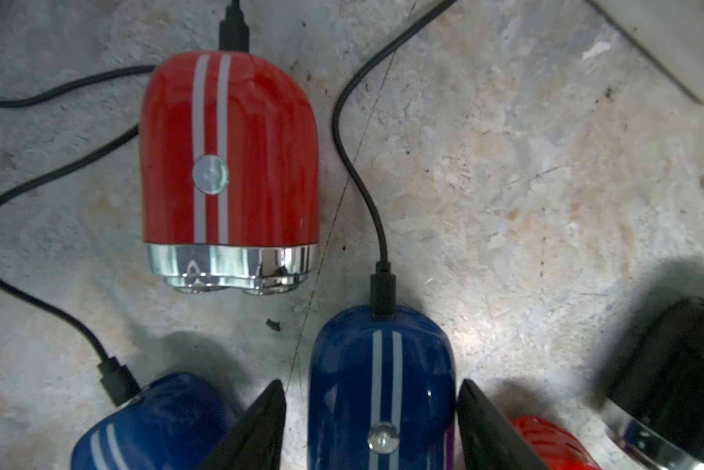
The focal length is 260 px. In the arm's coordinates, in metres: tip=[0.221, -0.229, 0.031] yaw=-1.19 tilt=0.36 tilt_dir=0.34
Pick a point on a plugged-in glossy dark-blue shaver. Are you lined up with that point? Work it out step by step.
Plugged-in glossy dark-blue shaver: at (414, 366)
Where the gripper would land: (370, 387)
Offset right in the image ≈ 0.015 m
Offset up in the image ≈ 0.012 m
Image right, in the arm's axes = (cos(yaw), sin(yaw)) = (cos(-1.19), sin(-1.19)) = (0.372, -0.928)
Image up, in the arm's axes = (-sin(yaw), cos(yaw)) = (0.928, 0.372)
Move = offset right · image right + offset up · image up = 0.015 · (0.372, -0.928) + 0.012 · (0.928, 0.372) = (0.017, -0.009) m
Goal = tip + move = (0.221, -0.229) + (0.017, -0.009) = (0.238, -0.238) m
Length of the move = √(0.017² + (-0.009)²) = 0.019 m
Lined up (within 0.02 m)? 0.019 < 0.02, so yes
